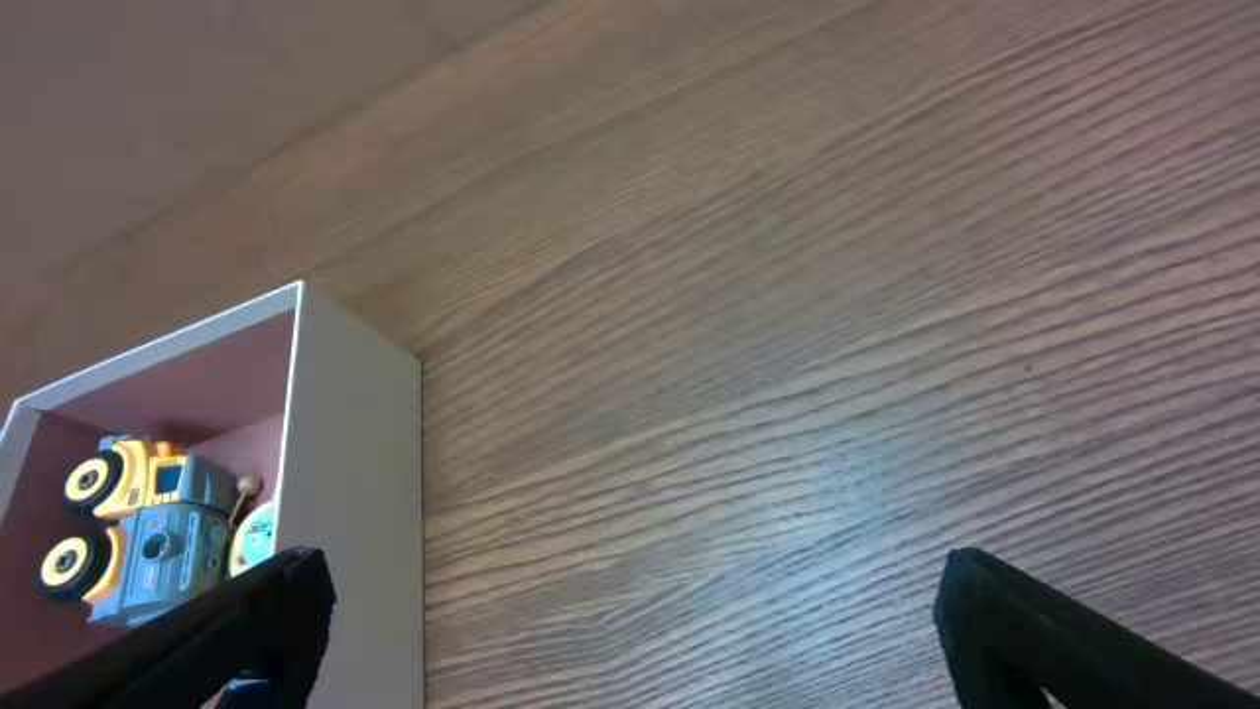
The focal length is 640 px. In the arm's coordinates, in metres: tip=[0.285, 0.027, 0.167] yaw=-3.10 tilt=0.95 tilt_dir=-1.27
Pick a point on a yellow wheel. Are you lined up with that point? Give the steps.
Yellow wheel: pixel (93, 479)
Where the gripper would land if lowered vertically: (779, 644)
Gap right in the picture: about -0.341 m
Gap up in the picture: about 0.078 m
Picture right, in the arm's axes = (cos(yaw), sin(yaw)) = (cos(-3.10), sin(-3.10)) = (-0.999, -0.042)
Picture up, in the arm's axes = (-sin(yaw), cos(yaw)) = (0.042, -0.999)
Move = gap right * picture right + gap up * picture up = -0.341 * (-0.999, -0.042) + 0.078 * (0.042, -0.999) = (0.344, -0.064) m
Goal = tip + move = (0.285, 0.027) + (0.344, -0.064) = (0.629, -0.037) m
Length of the move = sqrt(0.344^2 + (-0.064)^2) = 0.350 m
Lined up (within 0.02 m)? 0.350 >= 0.02, so no
